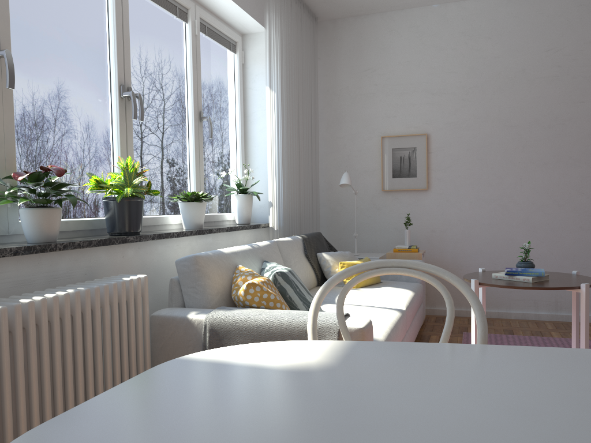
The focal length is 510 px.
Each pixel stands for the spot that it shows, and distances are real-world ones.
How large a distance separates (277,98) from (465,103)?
186 centimetres

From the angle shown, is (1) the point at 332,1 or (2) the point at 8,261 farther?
(1) the point at 332,1

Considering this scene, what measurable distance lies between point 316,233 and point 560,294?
2269 millimetres

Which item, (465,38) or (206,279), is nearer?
(206,279)

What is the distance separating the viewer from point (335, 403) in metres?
0.72

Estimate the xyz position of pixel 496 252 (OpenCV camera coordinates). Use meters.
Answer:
(1.84, 0.20, 4.68)

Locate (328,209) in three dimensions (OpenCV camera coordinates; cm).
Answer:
(34, -21, 518)

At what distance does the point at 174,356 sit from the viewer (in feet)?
7.27

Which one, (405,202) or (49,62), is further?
(405,202)

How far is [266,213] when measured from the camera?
4104 mm

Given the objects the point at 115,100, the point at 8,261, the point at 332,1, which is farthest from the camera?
the point at 332,1

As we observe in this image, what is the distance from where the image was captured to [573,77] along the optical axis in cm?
441

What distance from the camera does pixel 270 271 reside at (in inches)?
107

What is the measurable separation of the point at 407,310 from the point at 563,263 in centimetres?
217

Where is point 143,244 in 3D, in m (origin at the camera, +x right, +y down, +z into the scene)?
(-0.74, 0.07, 2.50)

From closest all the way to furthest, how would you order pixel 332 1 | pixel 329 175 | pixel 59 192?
pixel 59 192 → pixel 332 1 → pixel 329 175

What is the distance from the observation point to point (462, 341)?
3.90 m

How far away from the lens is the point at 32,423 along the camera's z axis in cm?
160

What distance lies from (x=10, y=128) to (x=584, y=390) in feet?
6.95

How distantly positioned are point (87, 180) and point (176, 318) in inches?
33.5

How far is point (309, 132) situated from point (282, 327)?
9.92 feet

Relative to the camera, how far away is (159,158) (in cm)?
307

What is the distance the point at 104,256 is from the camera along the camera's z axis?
223 centimetres
